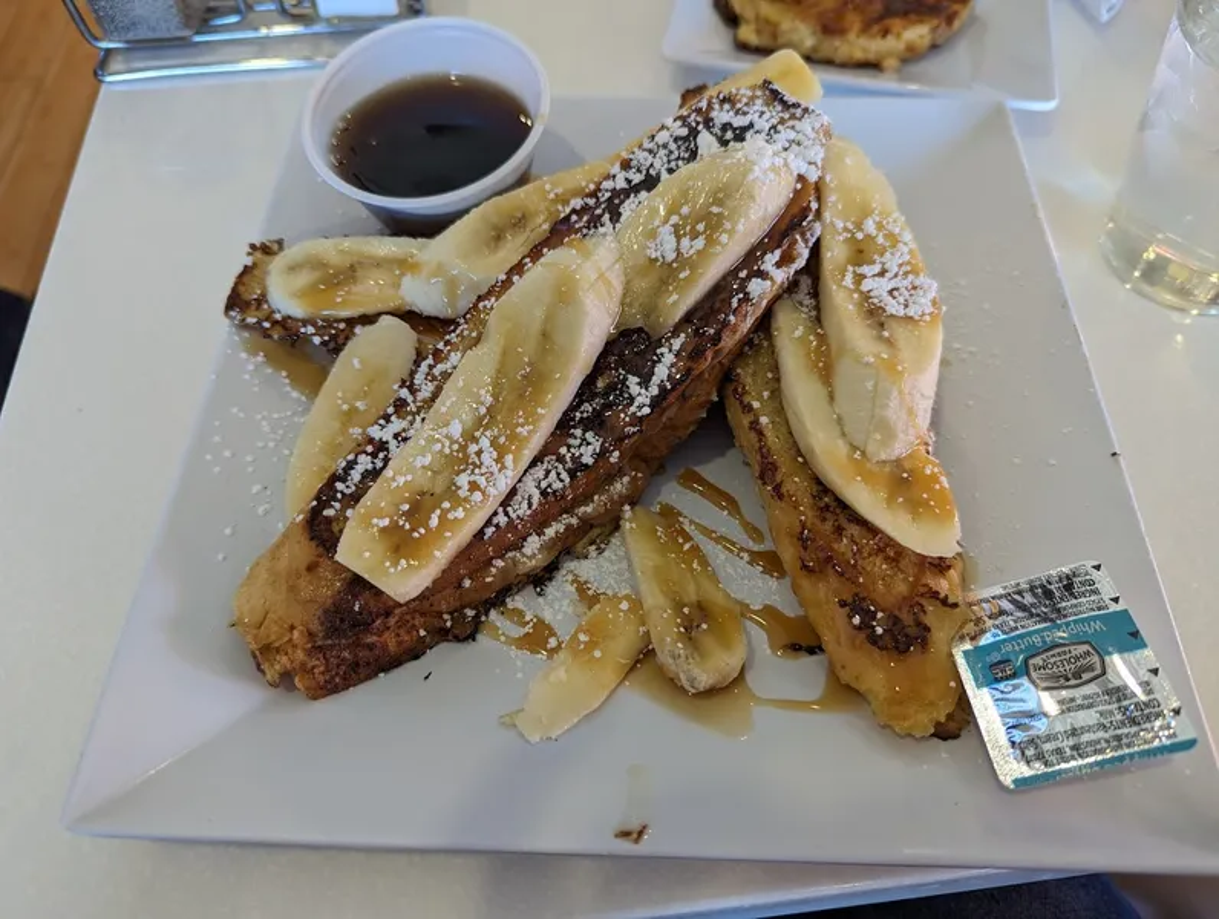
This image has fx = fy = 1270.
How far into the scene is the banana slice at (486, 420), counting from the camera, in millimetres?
293 millimetres.
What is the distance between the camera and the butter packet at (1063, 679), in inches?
10.7 inches.
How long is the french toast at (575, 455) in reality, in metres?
0.188 metres.
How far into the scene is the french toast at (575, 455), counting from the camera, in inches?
11.9 inches.
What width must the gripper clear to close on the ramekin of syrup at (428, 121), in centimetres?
7.3 centimetres.
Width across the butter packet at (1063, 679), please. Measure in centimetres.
4.3 centimetres.
